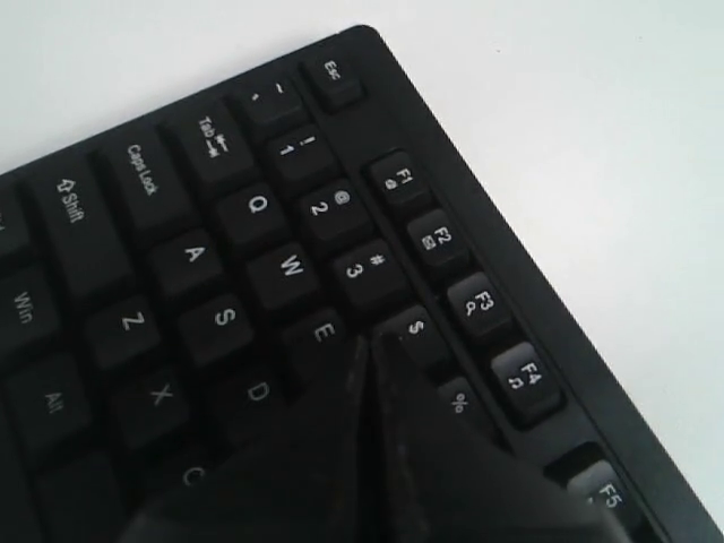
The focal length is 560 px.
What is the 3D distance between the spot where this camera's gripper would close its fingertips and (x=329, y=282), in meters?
0.032

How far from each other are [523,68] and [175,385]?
15.1cm

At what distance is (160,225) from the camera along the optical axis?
5.56 inches

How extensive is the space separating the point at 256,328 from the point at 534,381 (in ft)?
0.217

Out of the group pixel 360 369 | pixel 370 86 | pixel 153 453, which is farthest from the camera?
pixel 370 86

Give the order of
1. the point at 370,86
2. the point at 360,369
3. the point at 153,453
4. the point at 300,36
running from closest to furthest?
the point at 360,369
the point at 153,453
the point at 370,86
the point at 300,36

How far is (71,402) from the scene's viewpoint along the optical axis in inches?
4.97

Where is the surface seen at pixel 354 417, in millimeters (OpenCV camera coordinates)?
(-1, 25, 82)

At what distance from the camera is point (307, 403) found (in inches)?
3.38

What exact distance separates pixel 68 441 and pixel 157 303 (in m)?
0.035

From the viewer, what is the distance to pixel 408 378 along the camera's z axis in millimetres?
95

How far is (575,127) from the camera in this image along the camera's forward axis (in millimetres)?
185

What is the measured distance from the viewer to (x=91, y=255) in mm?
138

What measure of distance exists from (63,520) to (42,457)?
0.57 inches

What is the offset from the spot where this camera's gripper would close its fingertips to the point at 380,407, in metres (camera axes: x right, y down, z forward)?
(0.001, -0.008, -0.031)

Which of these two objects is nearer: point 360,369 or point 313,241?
point 360,369

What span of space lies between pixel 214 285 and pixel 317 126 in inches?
2.08

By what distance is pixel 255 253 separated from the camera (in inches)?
5.53

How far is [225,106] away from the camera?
0.154 metres

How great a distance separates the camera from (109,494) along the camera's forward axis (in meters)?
0.119

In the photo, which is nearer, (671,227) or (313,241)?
(313,241)

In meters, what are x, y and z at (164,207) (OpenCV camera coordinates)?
(-0.050, -0.010, 0.143)

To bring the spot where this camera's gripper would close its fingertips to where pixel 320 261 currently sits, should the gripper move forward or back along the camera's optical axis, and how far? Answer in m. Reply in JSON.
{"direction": "forward", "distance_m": 0.020}

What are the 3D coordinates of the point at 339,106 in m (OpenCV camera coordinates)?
(-0.006, -0.040, 0.157)

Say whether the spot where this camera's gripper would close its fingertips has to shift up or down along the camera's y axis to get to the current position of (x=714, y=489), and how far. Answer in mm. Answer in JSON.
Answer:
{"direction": "down", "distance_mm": 28}
